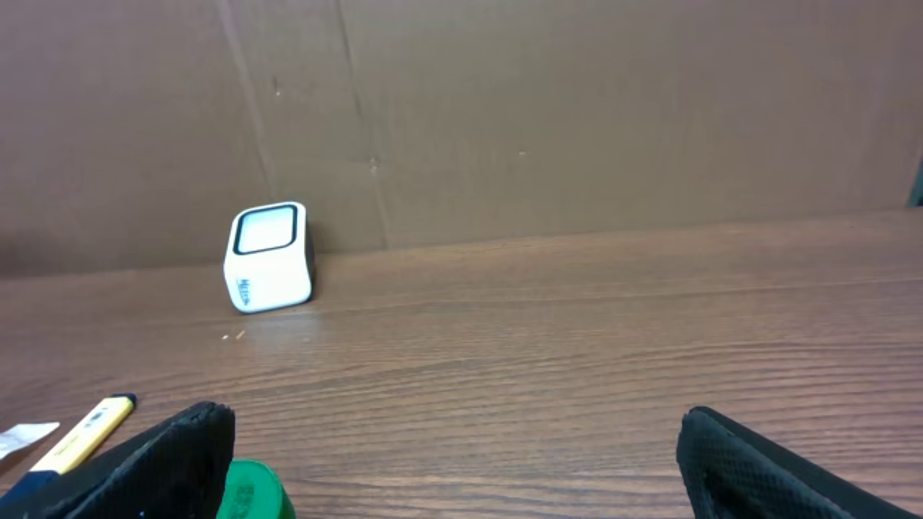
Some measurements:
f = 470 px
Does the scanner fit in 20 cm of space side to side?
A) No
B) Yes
B) Yes
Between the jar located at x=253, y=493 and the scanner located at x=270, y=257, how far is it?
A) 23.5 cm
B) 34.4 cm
B) 34.4 cm
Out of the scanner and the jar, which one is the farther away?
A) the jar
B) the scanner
B) the scanner
